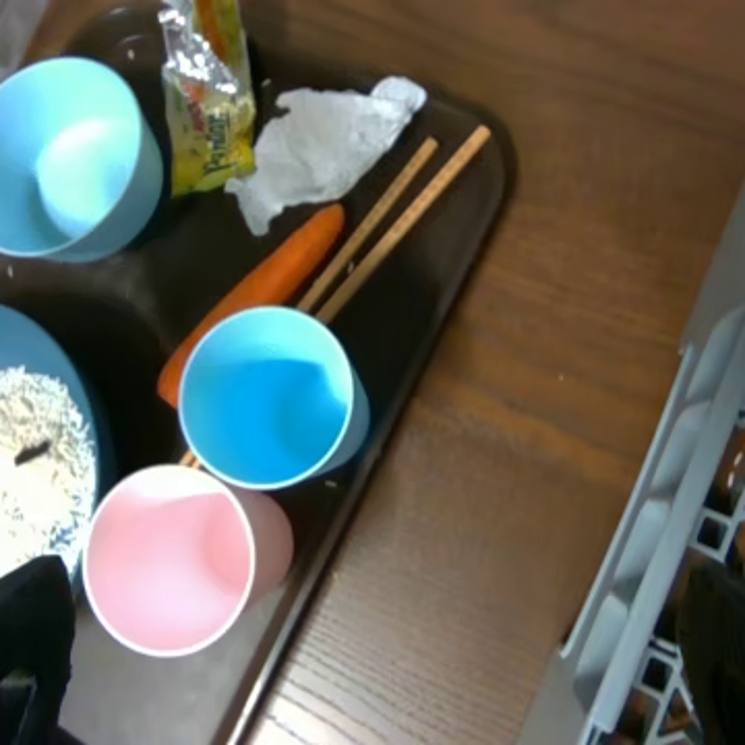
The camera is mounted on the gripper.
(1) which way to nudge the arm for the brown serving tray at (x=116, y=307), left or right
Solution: left
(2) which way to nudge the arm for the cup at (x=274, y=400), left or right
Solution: left
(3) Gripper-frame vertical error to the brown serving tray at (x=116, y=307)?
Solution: down: 6.0 cm
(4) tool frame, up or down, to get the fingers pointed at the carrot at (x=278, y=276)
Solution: down
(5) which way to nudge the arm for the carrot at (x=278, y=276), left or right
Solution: left
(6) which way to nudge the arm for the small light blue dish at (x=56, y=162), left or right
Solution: left
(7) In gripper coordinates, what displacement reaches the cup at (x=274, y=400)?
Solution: left: 5.7 cm, down: 8.4 cm, forward: 23.0 cm
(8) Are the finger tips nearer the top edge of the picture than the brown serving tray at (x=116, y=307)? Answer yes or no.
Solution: no
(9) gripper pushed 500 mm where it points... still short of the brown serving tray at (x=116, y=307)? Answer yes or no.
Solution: no
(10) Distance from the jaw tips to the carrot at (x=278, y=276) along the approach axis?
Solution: 27.2 cm
